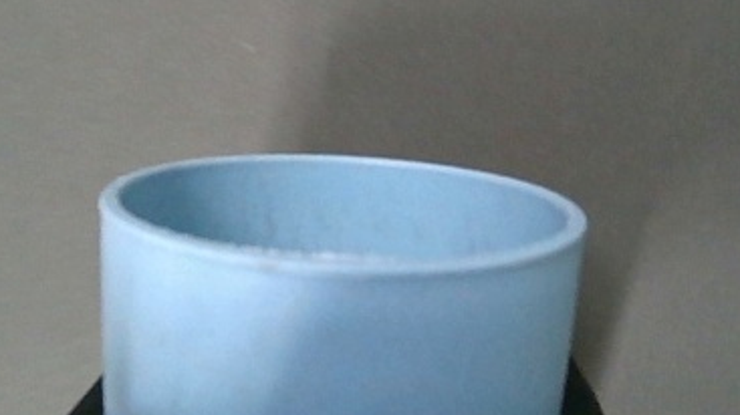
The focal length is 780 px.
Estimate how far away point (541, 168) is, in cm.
19.1
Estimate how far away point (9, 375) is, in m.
0.21
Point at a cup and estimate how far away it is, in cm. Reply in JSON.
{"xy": [337, 333], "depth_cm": 10.3}
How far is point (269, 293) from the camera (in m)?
0.10
